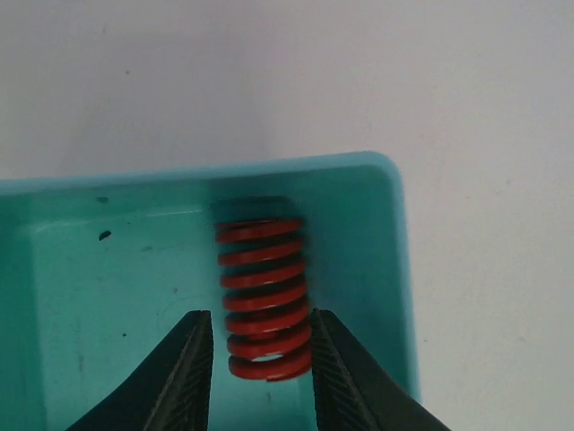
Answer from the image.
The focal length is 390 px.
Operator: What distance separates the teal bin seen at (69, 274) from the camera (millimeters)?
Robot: 133 mm.
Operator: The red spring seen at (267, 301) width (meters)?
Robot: 0.028 m.
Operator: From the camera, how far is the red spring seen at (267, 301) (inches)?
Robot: 4.9 in.
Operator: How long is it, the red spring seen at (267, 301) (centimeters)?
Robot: 5.2 cm.
